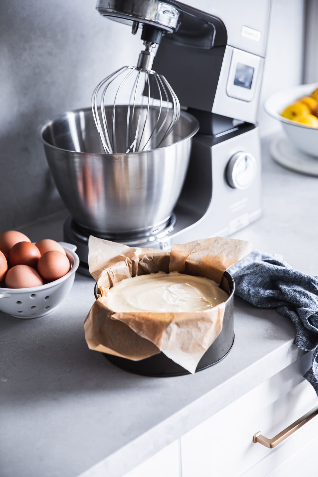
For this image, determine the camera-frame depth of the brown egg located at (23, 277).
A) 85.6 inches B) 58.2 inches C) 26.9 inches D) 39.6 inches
D

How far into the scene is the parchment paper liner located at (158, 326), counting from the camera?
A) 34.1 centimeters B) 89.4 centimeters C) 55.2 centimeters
B

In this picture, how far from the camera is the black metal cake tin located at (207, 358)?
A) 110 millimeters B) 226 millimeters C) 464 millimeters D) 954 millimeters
D

